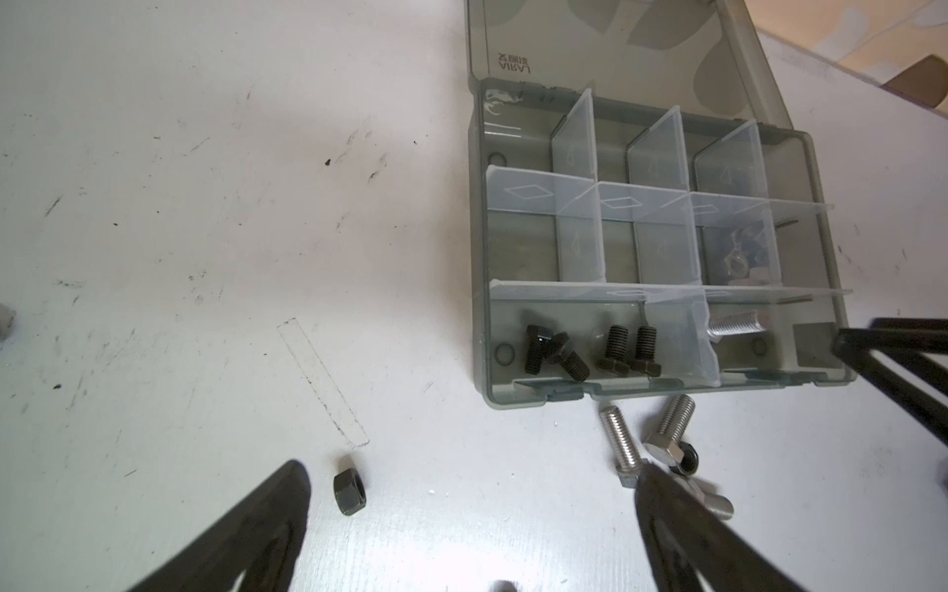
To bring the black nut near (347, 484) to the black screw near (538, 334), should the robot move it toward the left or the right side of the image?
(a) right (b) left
a
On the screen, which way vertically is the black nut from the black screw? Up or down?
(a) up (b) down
b
